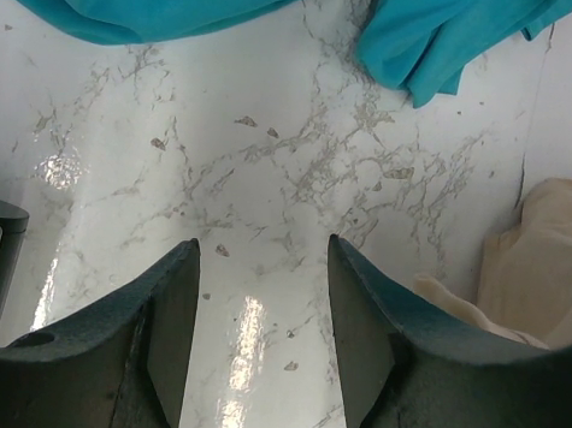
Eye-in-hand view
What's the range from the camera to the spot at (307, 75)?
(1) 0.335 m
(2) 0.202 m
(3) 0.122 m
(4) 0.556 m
1
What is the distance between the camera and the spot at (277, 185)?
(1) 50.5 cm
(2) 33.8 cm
2
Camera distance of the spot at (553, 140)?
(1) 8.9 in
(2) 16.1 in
2
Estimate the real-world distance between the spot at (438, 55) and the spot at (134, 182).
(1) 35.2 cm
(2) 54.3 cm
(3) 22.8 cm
3
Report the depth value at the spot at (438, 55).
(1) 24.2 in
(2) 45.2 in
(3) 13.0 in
3
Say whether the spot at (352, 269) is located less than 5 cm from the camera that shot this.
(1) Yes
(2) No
2
